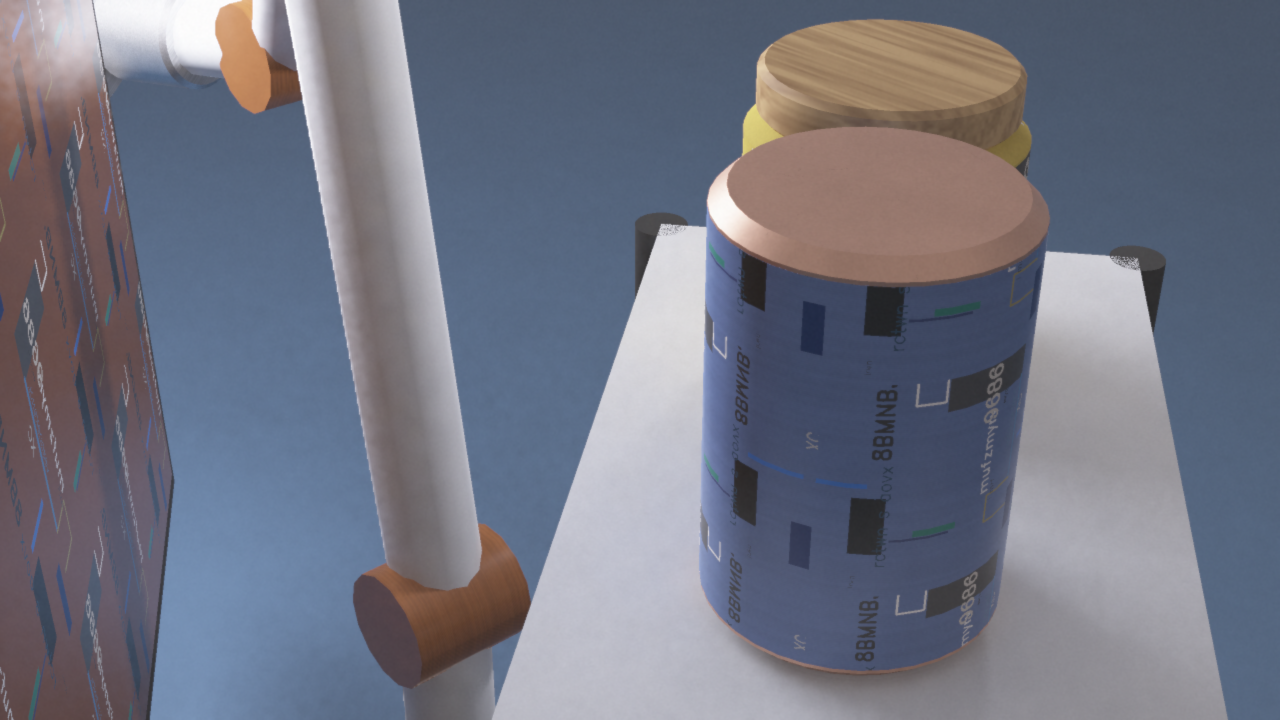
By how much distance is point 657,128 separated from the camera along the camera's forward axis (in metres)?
1.790

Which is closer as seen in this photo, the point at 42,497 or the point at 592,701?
the point at 592,701

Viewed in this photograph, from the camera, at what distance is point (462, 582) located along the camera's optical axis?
2.723 feet

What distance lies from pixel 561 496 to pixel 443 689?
14.55 inches

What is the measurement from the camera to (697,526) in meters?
0.448

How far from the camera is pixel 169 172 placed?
66.68 inches

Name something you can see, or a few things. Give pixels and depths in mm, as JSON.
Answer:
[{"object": "can", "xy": [864, 392], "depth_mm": 354}]

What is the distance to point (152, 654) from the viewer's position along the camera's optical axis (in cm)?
85.0

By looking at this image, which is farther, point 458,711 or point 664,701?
point 458,711

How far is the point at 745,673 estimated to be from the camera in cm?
39.8

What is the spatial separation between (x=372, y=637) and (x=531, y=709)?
0.482 meters

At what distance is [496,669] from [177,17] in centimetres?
43.3

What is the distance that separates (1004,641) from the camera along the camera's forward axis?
0.408 metres

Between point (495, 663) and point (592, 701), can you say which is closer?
point (592, 701)

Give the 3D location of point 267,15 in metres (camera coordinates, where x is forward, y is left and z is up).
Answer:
(0.859, 0.188, 0.174)

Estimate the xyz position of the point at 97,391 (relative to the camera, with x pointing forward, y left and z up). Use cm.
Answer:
(75.8, 24.1, -1.4)

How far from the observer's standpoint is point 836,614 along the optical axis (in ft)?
1.260

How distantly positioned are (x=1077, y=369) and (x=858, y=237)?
0.192 metres
